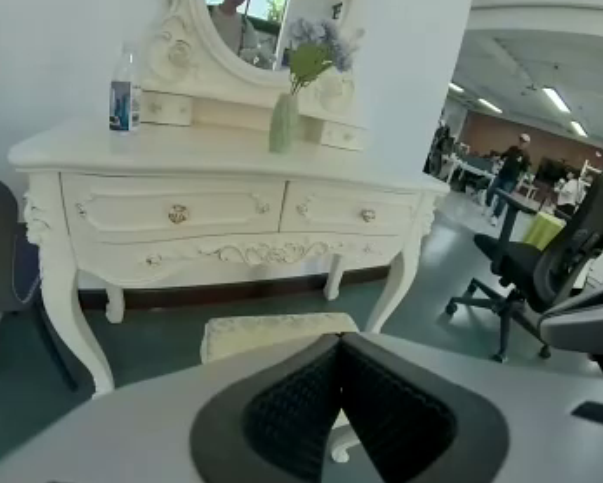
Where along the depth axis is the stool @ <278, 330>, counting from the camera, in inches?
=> It's roughly 22.1 in from the lens.
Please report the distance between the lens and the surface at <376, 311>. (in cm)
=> I'd say 92.6 cm.
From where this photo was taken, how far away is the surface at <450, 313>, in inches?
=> Around 53.2 in.
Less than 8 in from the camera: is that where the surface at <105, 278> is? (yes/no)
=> No.
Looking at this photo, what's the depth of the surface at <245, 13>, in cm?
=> Approximately 58.9 cm.
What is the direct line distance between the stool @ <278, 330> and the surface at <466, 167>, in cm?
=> Approximately 497.1 cm.
